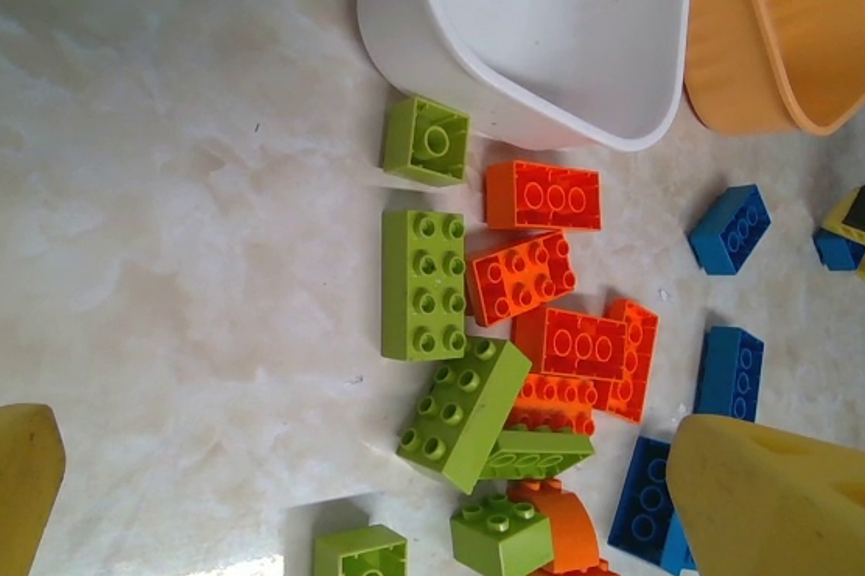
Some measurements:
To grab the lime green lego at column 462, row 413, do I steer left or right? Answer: Right
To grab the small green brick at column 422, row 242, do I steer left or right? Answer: Right
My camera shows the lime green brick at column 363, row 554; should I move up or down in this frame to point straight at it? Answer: Down
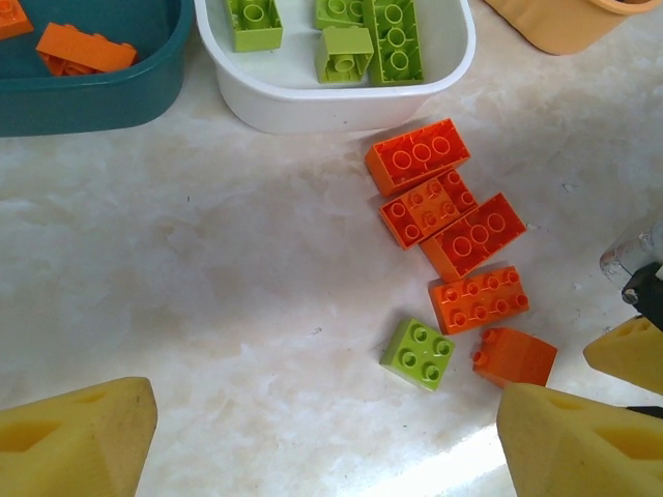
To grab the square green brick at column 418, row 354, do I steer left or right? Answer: Right
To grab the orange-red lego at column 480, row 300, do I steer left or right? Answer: Right
